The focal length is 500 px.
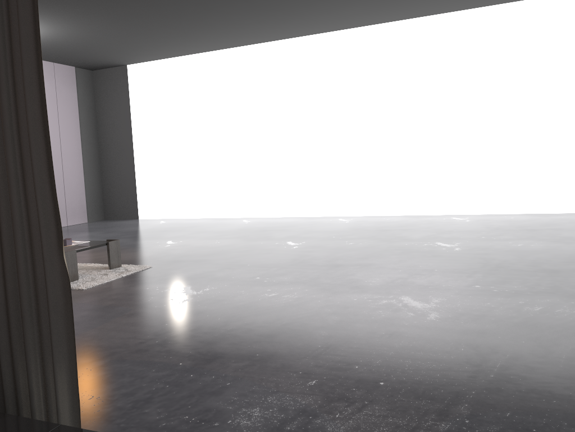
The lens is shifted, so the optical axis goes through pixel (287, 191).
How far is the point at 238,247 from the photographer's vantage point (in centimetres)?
568

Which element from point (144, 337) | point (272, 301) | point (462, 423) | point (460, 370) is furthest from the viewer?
point (272, 301)

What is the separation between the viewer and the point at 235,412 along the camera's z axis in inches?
74.2

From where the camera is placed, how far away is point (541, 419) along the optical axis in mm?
1714

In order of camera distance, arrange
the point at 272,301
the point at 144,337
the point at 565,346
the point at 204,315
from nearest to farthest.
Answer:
the point at 565,346, the point at 144,337, the point at 204,315, the point at 272,301

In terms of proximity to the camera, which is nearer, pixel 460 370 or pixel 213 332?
pixel 460 370

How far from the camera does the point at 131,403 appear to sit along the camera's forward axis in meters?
2.01

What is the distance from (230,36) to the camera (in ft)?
26.1

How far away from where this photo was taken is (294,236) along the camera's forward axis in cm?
629

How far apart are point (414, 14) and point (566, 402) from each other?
6.52 metres

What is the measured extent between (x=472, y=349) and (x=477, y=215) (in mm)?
5273

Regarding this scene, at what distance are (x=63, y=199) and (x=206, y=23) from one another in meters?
4.41

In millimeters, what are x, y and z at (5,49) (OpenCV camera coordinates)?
(-823, -412, 1451)

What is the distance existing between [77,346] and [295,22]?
231 inches

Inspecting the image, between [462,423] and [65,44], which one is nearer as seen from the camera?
[462,423]

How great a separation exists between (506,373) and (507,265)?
7.03 feet

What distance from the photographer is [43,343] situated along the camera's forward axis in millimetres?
1495

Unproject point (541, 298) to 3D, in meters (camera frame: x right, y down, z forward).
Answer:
(1.58, 0.66, 3.09)

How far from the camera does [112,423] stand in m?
1.86

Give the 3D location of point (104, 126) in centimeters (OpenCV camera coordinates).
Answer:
(-367, -130, 997)

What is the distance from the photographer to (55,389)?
1.46 meters

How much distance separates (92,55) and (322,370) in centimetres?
808

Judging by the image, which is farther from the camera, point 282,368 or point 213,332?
point 213,332
